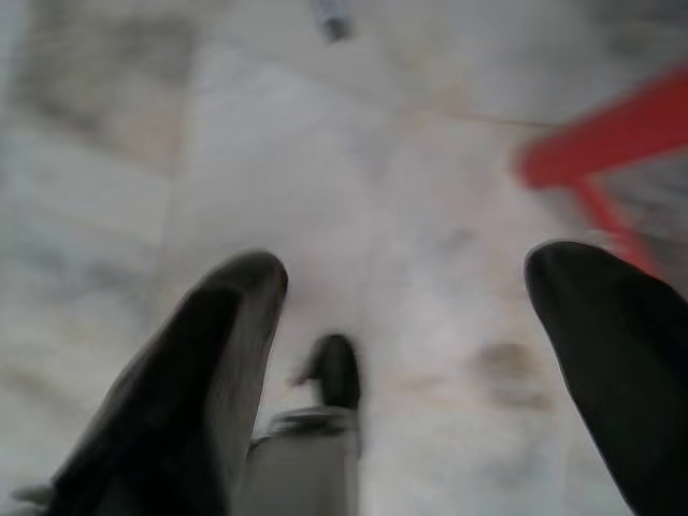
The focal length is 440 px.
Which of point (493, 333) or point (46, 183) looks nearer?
point (493, 333)

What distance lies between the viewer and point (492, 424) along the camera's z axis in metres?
0.615

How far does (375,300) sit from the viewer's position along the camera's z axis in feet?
2.078

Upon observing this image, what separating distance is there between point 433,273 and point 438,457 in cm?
26.1

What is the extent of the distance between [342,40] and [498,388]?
55.8cm

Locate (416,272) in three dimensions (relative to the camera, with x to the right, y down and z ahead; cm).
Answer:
(10.5, 2.8, 63.0)

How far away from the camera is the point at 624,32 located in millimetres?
821

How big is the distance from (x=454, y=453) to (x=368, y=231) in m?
0.337

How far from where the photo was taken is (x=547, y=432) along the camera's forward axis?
0.608 m

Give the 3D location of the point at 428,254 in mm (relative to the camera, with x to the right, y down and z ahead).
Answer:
(122, 1, 629)

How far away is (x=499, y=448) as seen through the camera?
0.613 meters

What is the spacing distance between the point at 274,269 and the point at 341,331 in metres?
0.550

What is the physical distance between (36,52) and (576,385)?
1.008m

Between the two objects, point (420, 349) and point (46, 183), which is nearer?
point (420, 349)

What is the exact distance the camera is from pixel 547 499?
606mm

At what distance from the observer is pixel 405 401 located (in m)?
0.625

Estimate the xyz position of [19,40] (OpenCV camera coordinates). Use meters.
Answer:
(-0.588, -0.387, 0.798)

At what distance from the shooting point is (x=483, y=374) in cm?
61.8

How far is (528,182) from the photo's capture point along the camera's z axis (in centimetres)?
61.9

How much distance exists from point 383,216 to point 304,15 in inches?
13.07

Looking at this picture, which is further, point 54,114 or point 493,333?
point 54,114
